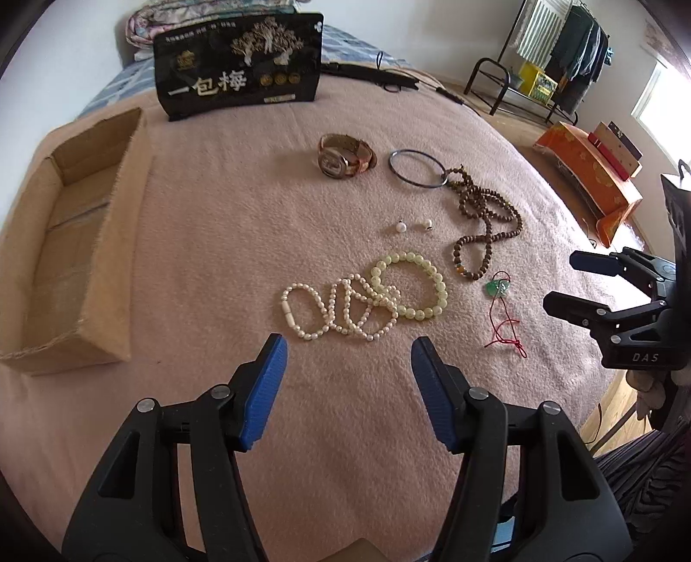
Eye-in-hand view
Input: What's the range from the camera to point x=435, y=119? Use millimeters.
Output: 382 mm from the camera.
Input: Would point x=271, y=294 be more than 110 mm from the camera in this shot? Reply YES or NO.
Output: YES.
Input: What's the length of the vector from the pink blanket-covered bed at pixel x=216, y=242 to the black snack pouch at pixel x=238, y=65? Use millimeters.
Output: Approximately 269 mm.
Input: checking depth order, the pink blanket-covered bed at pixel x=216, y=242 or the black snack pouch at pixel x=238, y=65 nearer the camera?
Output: The closer one is the pink blanket-covered bed.
